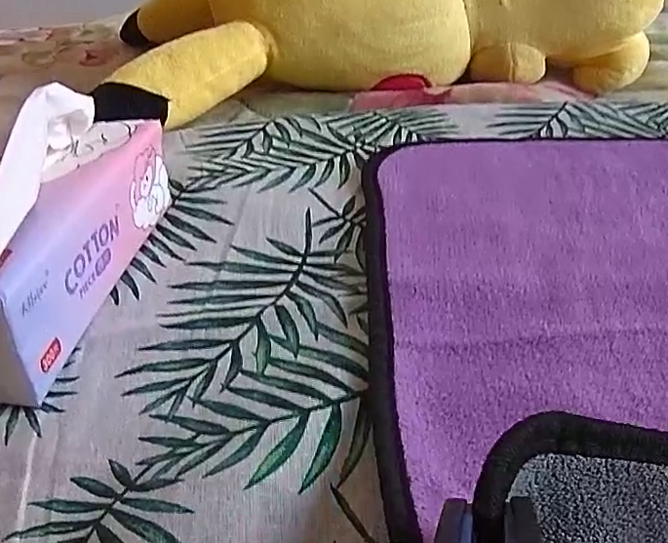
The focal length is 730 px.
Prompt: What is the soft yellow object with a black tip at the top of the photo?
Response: It is a yellow plush toy.

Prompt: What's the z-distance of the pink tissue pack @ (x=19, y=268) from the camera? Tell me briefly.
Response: That's 25.4 centimetres.

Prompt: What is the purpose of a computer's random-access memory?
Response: It temporarily holds the data and programs that the computer is currently using.

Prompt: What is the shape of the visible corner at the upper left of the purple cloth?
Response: Rounded

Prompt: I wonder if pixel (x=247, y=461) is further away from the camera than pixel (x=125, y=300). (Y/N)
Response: N.

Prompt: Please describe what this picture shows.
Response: The picture shows a purple cloth with black edging and a pack of cotton tissues on a leaf-patterned fabric, with a yellow plush toy behind them and part of a grey cloth with black edging in the foreground.

